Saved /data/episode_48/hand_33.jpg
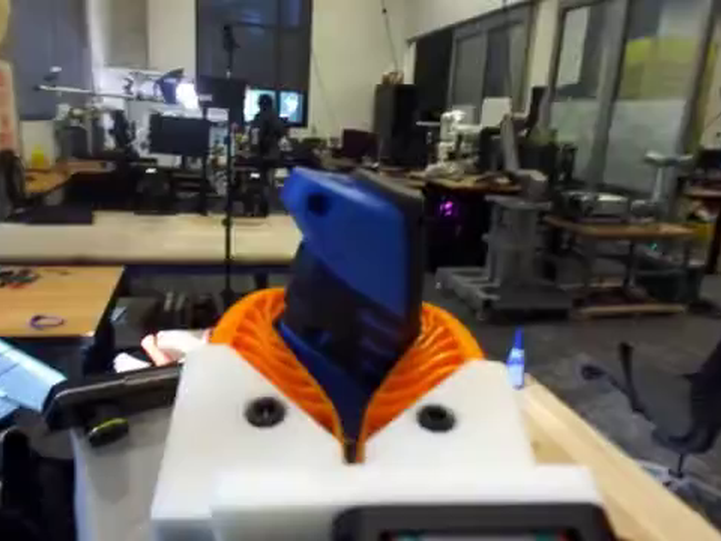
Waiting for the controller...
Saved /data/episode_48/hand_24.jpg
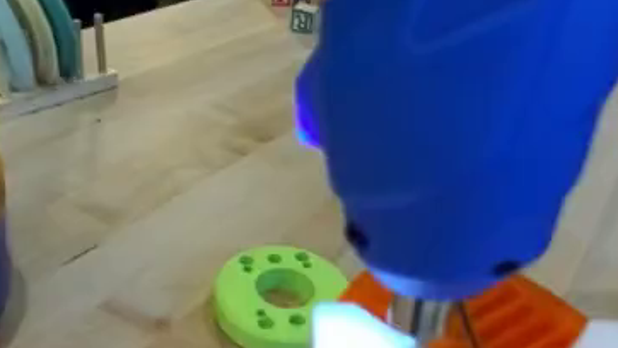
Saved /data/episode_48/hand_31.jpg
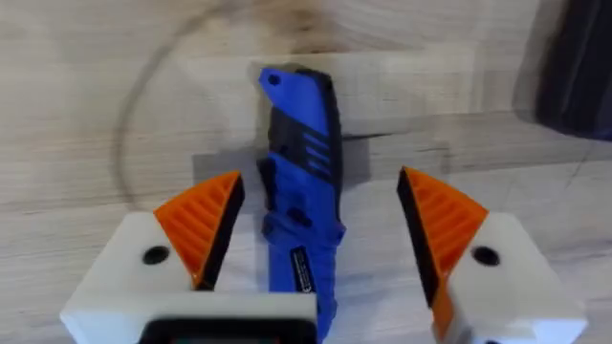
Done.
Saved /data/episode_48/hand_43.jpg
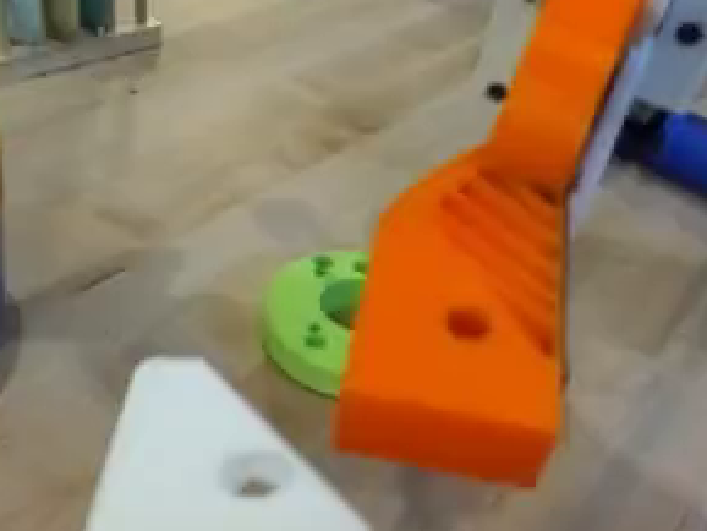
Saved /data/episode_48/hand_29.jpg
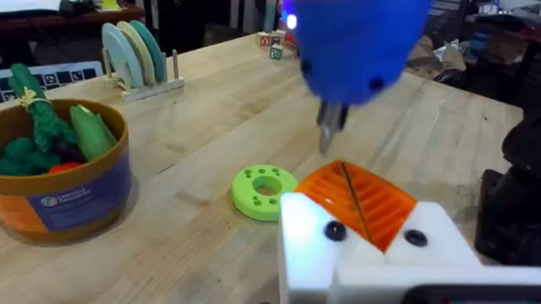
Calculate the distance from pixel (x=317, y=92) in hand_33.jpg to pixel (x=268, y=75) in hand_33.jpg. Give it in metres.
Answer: 0.58 m.
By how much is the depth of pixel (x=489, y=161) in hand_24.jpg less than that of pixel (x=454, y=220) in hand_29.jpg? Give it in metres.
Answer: 0.33 m.
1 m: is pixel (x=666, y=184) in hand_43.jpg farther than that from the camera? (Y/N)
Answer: N.
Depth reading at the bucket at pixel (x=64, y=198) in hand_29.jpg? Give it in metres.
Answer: 0.27 m.
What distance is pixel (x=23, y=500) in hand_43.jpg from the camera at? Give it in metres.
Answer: 0.33 m.
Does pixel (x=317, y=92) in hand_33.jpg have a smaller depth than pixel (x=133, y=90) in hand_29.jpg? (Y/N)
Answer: N.
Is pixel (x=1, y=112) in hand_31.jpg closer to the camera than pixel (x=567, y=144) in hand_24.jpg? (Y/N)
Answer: N.
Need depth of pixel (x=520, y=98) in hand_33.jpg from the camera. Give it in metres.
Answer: 5.57 m.
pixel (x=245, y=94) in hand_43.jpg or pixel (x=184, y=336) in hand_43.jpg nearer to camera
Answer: Pixel (x=184, y=336) in hand_43.jpg.
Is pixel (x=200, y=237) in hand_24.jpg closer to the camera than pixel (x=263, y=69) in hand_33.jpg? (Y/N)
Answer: Y.
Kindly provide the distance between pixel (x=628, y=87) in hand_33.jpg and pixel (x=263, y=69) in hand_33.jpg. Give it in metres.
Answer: 3.61 m.
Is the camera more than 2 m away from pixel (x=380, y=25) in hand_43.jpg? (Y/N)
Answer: N.
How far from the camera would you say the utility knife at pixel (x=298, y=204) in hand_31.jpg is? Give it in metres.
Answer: 0.22 m.
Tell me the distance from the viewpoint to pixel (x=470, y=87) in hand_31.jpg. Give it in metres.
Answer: 0.26 m.
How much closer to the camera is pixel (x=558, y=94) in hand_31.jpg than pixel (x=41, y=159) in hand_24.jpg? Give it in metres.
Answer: 0.27 m.
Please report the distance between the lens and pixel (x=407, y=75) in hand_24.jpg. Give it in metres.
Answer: 0.08 m.
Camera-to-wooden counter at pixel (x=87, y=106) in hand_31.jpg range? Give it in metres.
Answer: 0.22 m.
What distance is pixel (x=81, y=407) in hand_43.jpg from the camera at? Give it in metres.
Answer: 0.36 m.
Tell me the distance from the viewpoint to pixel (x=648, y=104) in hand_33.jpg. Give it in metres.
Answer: 5.05 m.
